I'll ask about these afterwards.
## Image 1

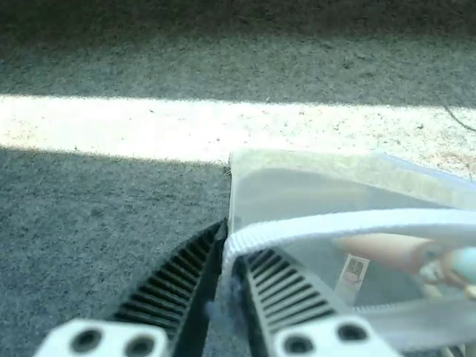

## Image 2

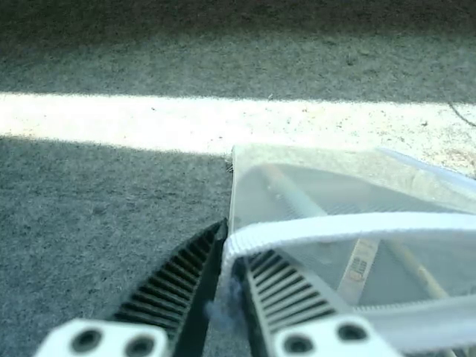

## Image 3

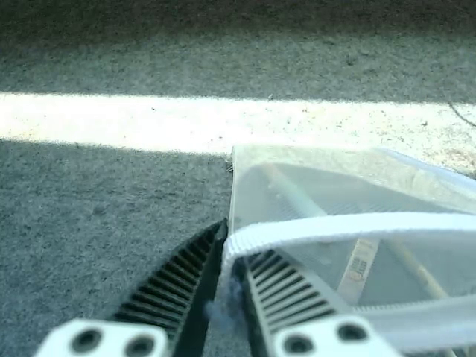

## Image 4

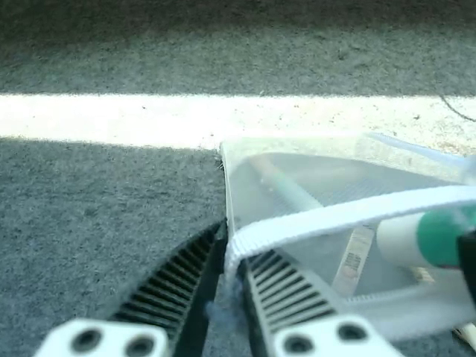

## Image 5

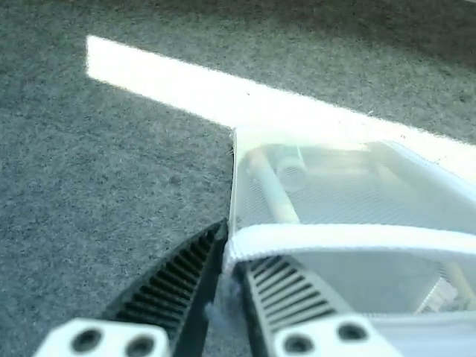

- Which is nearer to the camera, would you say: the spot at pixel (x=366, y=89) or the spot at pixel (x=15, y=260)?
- The spot at pixel (x=15, y=260)
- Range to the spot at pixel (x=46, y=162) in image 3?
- Around 0.303 meters
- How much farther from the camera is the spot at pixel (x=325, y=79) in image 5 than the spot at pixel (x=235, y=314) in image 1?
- 0.209 meters
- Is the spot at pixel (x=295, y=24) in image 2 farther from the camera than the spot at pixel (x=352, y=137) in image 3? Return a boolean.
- True
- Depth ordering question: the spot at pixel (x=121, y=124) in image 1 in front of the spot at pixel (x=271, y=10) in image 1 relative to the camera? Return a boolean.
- True
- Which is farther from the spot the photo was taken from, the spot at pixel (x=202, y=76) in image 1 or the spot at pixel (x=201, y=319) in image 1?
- The spot at pixel (x=202, y=76) in image 1
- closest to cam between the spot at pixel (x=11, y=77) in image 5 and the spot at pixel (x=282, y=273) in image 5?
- The spot at pixel (x=282, y=273) in image 5
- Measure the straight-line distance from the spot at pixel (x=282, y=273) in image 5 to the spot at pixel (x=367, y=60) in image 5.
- Around 0.308 meters
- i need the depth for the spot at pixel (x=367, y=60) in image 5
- Around 0.336 meters
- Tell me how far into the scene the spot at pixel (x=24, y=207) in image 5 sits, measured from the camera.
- Around 0.271 meters
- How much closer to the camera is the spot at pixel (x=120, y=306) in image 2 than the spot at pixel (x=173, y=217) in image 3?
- 0.189 meters
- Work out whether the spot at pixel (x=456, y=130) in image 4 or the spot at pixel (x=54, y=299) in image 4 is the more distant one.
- The spot at pixel (x=456, y=130) in image 4
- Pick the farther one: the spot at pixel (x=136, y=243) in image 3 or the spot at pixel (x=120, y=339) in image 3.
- The spot at pixel (x=136, y=243) in image 3
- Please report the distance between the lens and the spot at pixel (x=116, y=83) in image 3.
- Around 0.339 meters
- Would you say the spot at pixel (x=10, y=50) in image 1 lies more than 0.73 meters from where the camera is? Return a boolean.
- False
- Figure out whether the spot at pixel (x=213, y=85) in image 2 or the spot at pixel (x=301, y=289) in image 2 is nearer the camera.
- The spot at pixel (x=301, y=289) in image 2
